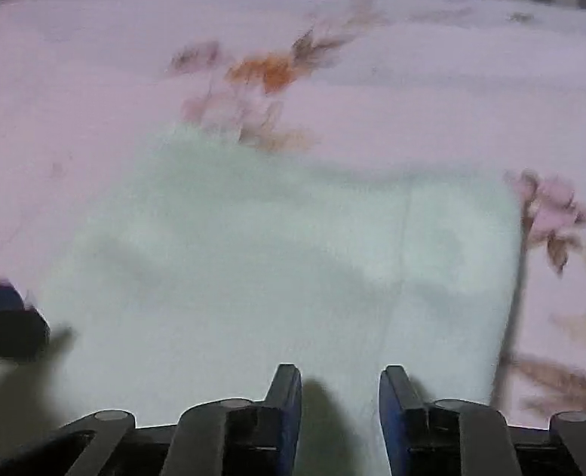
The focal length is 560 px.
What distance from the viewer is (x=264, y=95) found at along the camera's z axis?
33.6 centimetres

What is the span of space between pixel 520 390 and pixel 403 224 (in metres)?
0.074

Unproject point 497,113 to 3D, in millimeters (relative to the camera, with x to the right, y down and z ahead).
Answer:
(113, -70, 293)

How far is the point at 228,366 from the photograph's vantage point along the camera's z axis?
15.3 cm

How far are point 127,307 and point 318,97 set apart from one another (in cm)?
20.0

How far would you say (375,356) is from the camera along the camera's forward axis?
6.09 inches

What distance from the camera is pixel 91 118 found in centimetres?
35.5

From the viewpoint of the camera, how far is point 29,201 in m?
0.303

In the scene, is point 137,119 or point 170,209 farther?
point 137,119

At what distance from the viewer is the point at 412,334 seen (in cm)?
16.4

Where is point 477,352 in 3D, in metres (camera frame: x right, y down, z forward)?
(0.056, 0.035, 0.162)

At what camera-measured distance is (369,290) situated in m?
0.178

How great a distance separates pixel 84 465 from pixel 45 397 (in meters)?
0.108

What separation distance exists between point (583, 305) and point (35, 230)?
0.269 m

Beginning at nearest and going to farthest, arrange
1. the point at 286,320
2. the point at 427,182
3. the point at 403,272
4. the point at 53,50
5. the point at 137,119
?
the point at 286,320 < the point at 403,272 < the point at 427,182 < the point at 137,119 < the point at 53,50

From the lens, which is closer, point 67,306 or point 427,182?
point 67,306

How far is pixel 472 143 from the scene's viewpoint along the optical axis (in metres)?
0.277

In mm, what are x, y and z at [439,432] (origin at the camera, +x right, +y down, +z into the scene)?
(25, 34, 90)

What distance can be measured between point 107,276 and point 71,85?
0.889 ft

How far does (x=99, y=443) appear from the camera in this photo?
0.271 feet

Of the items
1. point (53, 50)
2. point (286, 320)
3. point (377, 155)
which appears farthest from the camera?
point (53, 50)

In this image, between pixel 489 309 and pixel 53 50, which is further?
pixel 53 50

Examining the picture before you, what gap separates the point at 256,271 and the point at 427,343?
0.188 ft
